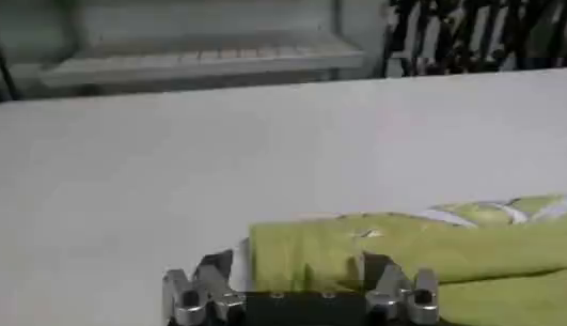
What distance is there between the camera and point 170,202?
309 millimetres

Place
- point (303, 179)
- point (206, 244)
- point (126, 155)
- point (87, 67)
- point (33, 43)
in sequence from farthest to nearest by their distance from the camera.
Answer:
point (33, 43)
point (87, 67)
point (126, 155)
point (303, 179)
point (206, 244)

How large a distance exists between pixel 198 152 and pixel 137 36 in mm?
1052

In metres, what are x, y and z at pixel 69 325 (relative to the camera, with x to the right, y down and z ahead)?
(-0.127, 0.096, 0.201)

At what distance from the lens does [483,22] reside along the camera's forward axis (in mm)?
1211

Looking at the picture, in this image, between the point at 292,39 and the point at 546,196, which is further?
the point at 292,39

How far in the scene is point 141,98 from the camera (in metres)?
0.539

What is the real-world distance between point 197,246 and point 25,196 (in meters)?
0.190

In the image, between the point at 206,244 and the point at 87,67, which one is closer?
the point at 206,244

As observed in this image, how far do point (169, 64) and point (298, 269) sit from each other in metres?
0.901

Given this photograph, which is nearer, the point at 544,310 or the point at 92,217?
the point at 544,310

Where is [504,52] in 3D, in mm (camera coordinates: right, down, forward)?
(850, -423, 1384)

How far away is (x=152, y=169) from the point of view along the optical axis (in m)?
0.360

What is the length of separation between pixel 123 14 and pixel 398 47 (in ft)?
3.167

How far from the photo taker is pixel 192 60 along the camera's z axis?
1017 mm

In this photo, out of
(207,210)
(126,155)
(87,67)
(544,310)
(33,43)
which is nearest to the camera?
(544,310)

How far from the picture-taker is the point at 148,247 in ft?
0.849

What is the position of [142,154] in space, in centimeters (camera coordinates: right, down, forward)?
(-15.7, -0.9, 38.8)

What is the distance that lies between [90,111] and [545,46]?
61.59 inches

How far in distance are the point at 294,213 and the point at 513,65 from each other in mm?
1455

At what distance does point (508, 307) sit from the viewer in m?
0.194

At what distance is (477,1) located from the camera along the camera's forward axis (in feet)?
3.661

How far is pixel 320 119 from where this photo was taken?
18.18 inches
